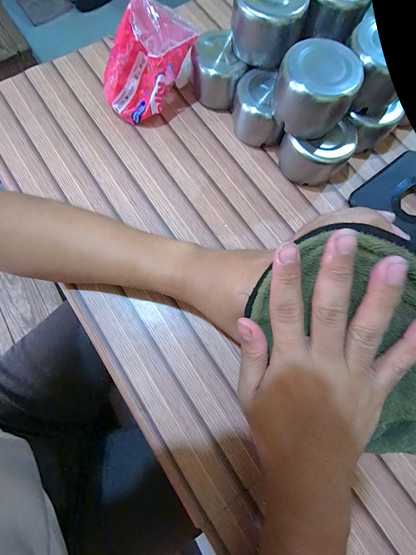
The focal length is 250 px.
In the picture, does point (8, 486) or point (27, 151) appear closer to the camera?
point (8, 486)

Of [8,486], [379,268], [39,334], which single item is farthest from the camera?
[39,334]

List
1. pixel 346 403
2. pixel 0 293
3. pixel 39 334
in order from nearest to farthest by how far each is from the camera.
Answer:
pixel 346 403
pixel 39 334
pixel 0 293

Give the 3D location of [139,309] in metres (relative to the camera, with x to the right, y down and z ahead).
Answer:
(-0.078, 0.036, 0.284)

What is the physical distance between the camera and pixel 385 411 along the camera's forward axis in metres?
0.193

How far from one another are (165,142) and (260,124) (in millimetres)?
128

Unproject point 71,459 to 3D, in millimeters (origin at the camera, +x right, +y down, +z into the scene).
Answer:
(-211, 281, 383)

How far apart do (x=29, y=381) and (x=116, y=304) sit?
213 mm

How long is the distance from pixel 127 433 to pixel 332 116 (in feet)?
1.738

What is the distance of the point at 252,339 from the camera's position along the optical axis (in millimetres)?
177

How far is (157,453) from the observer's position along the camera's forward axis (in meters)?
0.252

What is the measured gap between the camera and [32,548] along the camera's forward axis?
9.39 inches

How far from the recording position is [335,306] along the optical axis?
0.488ft

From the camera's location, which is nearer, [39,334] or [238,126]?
[238,126]

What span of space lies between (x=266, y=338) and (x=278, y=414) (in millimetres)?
50

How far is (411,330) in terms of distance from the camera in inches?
6.08

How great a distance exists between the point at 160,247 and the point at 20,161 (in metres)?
0.261

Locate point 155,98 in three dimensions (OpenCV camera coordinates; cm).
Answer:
(-6.7, -22.9, 31.8)

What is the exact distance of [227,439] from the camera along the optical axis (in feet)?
0.828

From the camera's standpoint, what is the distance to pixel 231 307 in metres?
0.208

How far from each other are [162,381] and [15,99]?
0.437 metres

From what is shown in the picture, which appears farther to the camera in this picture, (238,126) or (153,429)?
(238,126)

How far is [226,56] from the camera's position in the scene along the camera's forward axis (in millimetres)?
322
